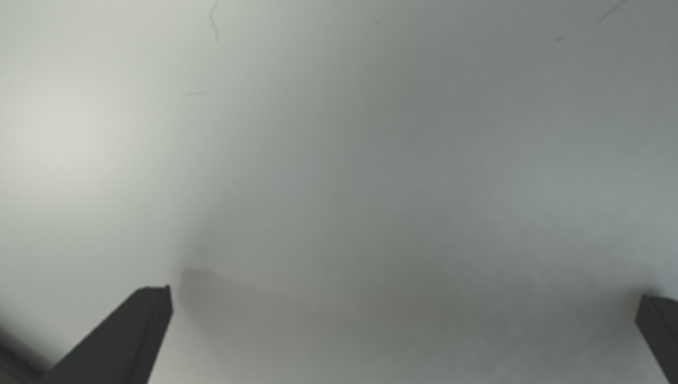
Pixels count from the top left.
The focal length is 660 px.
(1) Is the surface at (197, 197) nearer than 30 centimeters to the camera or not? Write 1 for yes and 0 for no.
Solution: 1
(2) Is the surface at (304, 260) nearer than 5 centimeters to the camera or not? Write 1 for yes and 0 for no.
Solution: 0
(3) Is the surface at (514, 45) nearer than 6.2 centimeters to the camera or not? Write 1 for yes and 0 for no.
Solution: 0
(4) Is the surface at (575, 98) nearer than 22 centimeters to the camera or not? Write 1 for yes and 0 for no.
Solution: 1
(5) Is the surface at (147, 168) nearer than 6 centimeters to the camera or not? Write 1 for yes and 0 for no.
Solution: 0
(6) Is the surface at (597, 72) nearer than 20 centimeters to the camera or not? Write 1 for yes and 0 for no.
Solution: 1
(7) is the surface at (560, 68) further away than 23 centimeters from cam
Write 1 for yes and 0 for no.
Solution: 0
